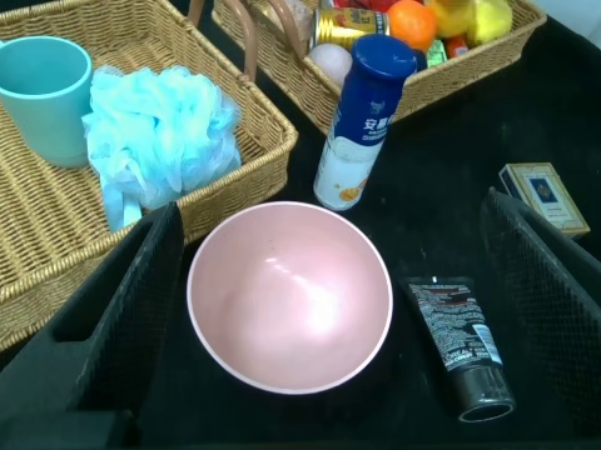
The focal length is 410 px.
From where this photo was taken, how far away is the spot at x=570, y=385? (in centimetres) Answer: Roughly 8.2 cm from the viewpoint.
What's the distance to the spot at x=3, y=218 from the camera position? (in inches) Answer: About 14.0 in.
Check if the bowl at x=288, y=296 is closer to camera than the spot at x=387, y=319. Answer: no
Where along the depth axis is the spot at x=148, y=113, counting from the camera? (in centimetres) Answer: I'd say 30.7 cm.
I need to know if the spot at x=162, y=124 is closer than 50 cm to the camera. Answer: yes
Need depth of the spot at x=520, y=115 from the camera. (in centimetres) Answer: Around 55.0 cm.
